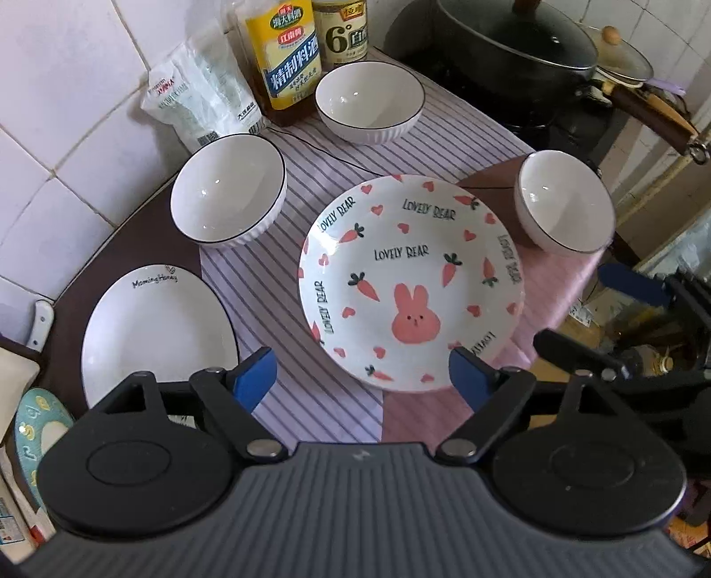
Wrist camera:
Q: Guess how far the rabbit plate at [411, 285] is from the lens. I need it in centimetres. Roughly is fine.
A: About 30 centimetres.
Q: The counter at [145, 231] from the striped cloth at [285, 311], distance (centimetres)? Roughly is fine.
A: It's about 20 centimetres.
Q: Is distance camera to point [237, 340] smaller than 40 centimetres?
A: Yes.
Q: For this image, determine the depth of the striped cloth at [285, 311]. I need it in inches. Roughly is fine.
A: Approximately 12 inches.
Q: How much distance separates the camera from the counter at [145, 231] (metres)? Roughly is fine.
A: 0.33 metres from the camera.
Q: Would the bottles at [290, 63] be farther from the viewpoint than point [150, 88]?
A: Yes.
